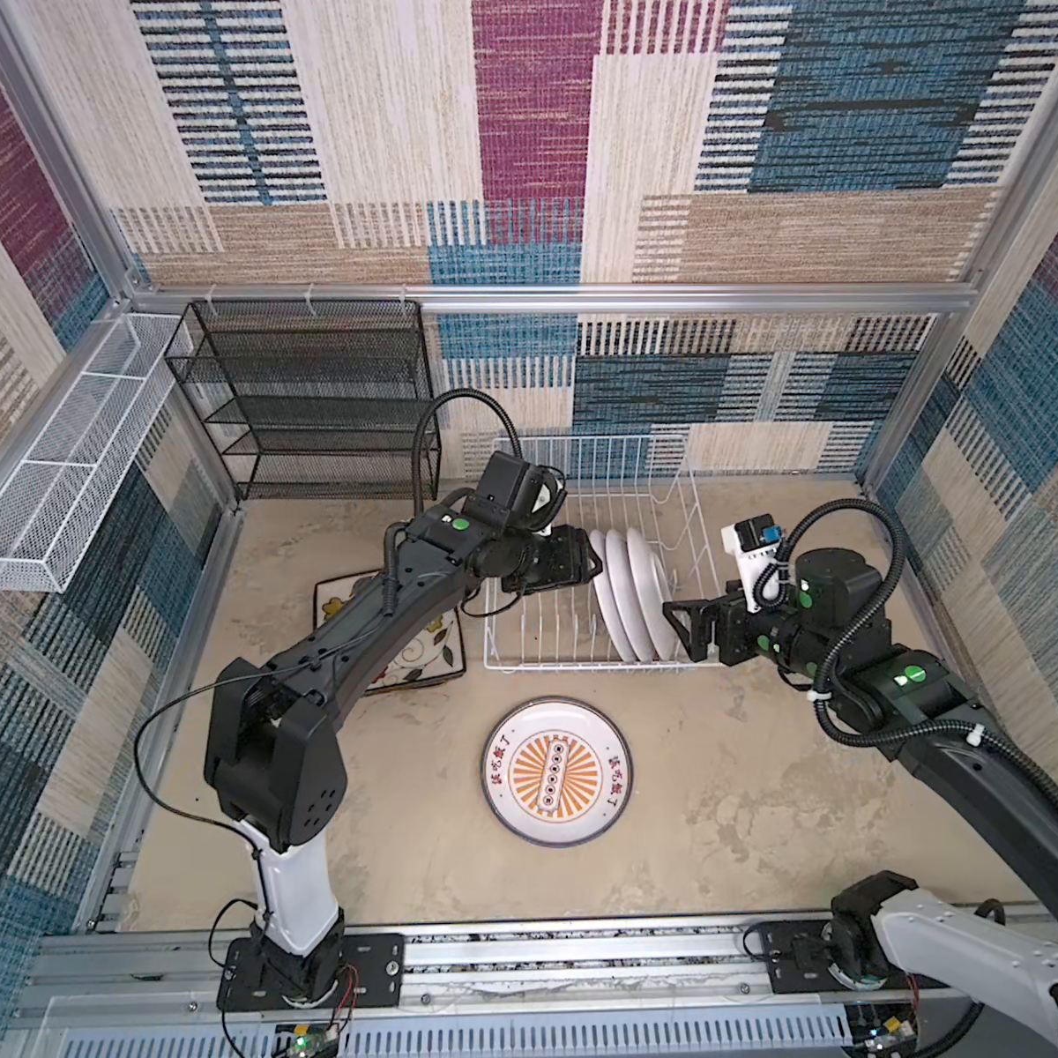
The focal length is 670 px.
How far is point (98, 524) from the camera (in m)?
0.73
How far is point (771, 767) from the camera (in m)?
0.90
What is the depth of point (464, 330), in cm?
102.9
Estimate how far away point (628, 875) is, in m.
0.81
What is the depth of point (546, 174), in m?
0.84
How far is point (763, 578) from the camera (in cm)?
65.4
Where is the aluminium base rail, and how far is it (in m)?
(665, 991), 0.742 m
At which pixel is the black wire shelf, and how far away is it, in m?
(301, 399), 1.113 m
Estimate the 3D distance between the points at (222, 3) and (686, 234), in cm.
59.2
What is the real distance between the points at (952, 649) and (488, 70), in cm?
103.4
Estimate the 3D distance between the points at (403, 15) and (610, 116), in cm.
25.0
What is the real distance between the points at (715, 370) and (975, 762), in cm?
75.6
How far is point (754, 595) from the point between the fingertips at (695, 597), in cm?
11.7
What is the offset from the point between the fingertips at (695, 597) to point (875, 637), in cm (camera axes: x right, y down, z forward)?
10.2, 2.0, -20.1
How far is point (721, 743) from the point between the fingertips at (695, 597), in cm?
26.8
